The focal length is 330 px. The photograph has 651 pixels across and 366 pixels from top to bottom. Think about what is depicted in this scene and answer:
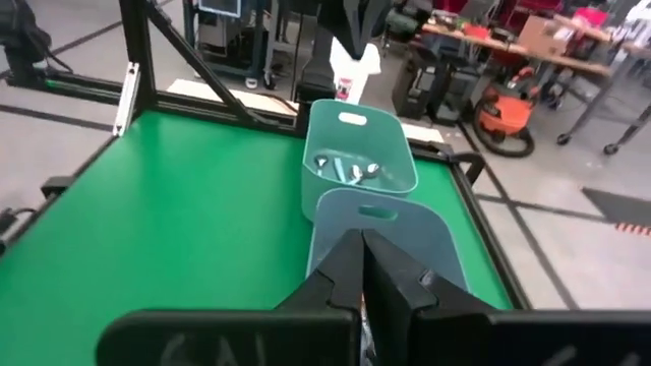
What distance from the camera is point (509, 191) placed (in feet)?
7.374

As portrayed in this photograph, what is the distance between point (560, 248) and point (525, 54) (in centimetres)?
151.0

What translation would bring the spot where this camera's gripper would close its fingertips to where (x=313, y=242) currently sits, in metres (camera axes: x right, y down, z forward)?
(-0.027, 0.058, 0.324)

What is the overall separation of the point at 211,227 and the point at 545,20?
2.931 meters

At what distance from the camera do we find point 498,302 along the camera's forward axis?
1.686 ft

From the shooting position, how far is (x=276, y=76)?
113.82 inches

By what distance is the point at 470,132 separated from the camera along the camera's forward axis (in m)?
2.880

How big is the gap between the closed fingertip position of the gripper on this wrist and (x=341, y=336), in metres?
0.075

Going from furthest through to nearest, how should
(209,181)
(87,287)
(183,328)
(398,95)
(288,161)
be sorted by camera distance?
(398,95)
(288,161)
(209,181)
(87,287)
(183,328)

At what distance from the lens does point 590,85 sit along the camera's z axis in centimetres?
310.2

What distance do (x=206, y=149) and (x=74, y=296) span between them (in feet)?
1.118

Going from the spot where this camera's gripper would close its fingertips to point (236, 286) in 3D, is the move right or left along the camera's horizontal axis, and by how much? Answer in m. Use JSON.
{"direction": "left", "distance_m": 0.131}

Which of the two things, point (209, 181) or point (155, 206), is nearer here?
point (155, 206)

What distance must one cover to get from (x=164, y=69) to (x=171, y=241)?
2333 mm

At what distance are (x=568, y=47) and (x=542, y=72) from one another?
27.6cm

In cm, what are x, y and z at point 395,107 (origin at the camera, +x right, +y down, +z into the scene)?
(61.9, -69.1, 295.9)

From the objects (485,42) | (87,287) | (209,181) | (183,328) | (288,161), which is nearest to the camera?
(183,328)

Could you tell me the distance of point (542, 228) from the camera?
6.696 ft

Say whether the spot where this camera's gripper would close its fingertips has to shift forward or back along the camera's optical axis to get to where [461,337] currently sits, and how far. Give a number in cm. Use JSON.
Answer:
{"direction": "back", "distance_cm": 6.7}

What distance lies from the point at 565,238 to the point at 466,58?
167.3 cm

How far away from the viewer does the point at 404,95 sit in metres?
2.823

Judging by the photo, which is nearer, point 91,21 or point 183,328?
point 183,328

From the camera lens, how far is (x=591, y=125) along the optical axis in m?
3.636

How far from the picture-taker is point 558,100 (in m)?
3.554

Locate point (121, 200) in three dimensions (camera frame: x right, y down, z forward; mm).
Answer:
(-319, 26, 510)

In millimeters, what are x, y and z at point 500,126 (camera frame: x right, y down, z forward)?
(1426, -471, 2676)

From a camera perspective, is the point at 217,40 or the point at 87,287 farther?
the point at 217,40
